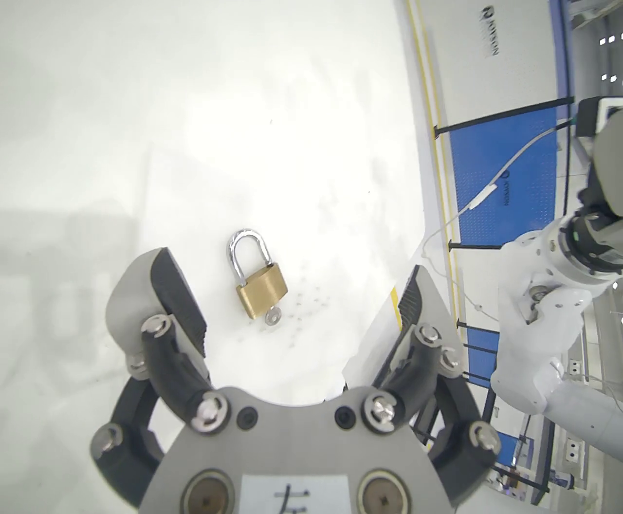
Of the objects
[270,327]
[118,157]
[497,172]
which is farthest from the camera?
[497,172]

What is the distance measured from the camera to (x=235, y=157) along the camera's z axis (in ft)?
0.628

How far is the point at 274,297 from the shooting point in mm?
219

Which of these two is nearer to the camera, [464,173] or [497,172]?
[497,172]

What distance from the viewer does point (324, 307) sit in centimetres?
29.8

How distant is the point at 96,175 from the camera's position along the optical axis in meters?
0.129

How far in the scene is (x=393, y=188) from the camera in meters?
0.420

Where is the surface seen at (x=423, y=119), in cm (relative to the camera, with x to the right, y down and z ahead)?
(120.8, -137.8, 225.4)

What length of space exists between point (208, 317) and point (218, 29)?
22.6cm

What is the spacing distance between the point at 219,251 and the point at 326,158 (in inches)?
6.73

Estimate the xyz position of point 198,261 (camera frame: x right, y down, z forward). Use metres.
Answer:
(-0.080, 0.003, 0.178)

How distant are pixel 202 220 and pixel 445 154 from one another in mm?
2906

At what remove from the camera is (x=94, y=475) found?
13.6 centimetres

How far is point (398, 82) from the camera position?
0.399m

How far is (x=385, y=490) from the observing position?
0.047 metres

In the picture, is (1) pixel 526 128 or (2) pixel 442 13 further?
(1) pixel 526 128

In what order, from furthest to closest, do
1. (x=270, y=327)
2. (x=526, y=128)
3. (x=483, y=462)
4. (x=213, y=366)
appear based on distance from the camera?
(x=526, y=128) → (x=270, y=327) → (x=213, y=366) → (x=483, y=462)

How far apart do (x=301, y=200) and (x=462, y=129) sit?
2.735 m

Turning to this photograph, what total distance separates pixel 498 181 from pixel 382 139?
8.350 feet

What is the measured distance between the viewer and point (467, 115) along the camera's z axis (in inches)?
81.85

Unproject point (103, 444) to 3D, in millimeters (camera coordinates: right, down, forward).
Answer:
(-58, 54, 61)

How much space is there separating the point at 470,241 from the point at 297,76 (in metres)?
3.095

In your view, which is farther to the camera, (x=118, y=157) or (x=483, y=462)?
(x=118, y=157)
